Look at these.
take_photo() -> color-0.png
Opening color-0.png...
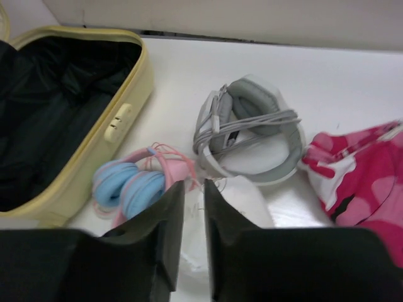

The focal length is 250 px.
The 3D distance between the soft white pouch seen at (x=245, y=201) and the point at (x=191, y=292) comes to 164 mm.
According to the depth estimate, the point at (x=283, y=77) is 540 mm from the camera.
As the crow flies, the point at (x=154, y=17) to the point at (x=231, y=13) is 218 mm.
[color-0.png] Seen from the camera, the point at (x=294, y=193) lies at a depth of 405 mm.
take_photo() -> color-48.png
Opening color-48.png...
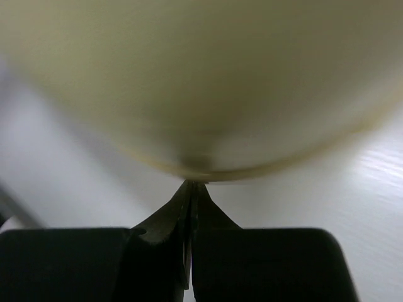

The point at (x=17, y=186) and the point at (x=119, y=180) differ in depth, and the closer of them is the point at (x=119, y=180).
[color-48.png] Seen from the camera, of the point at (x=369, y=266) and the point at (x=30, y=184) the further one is the point at (x=30, y=184).
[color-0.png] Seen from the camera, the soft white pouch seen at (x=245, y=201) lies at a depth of 313 mm.
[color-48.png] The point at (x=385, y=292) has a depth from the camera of 176 mm.
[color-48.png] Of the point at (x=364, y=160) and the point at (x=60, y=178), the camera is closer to the point at (x=364, y=160).
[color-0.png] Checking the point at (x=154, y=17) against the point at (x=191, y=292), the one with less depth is the point at (x=191, y=292).
